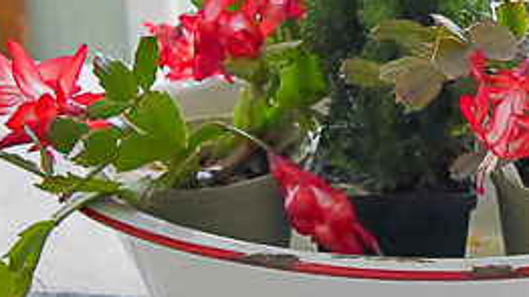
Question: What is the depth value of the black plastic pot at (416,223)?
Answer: It's about 87.8 cm away.

